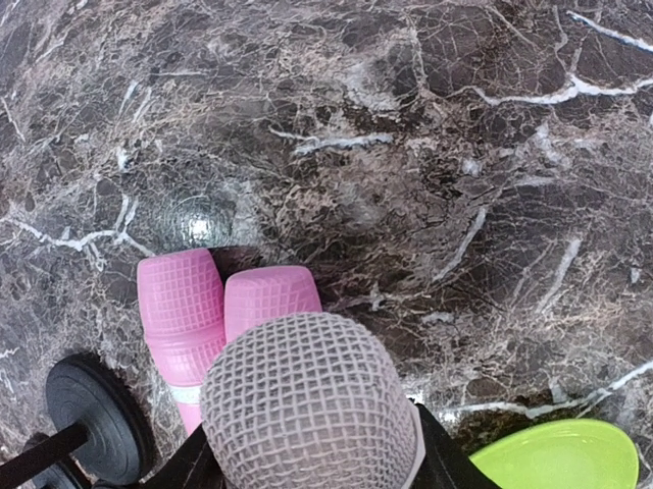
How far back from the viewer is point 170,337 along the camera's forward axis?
0.140 metres

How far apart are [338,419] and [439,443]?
27 millimetres

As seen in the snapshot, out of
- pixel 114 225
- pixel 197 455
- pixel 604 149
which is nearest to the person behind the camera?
pixel 197 455

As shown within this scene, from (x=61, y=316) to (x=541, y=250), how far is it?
1.024 ft

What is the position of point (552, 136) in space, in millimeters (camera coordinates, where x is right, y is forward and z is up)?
(115, 139, 53)

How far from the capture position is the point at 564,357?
0.143 m

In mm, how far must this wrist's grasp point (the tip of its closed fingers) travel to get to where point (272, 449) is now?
39

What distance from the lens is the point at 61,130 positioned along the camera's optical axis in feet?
0.664

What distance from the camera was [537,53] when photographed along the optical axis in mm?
136

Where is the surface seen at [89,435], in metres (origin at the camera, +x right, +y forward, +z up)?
(-0.166, 0.191, -0.139)

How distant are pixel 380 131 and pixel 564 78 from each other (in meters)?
0.105

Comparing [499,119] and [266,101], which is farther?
[266,101]

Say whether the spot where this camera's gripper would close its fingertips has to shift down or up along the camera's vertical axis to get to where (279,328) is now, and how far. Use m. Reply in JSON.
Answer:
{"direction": "up", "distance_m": 0.033}

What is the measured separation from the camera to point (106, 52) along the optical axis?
19.0 centimetres

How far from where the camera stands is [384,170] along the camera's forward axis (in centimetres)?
15.8

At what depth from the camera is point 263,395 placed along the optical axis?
0.064 metres

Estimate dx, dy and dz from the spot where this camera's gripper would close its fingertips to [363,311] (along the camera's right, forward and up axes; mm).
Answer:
(22, 71, 20)

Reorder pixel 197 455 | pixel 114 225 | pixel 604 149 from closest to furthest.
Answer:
pixel 197 455
pixel 604 149
pixel 114 225

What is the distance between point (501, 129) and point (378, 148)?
61 mm

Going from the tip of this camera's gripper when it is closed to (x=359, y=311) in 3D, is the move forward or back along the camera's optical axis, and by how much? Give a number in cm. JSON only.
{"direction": "forward", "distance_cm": 7.1}

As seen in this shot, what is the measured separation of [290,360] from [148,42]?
0.714ft

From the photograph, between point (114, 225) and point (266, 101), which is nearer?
point (266, 101)

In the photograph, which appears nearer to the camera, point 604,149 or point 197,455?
point 197,455

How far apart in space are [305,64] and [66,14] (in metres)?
0.237

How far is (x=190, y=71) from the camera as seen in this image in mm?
176

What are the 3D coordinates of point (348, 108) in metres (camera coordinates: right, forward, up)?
(0.015, 0.160, 0.066)

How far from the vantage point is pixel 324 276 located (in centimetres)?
16.7
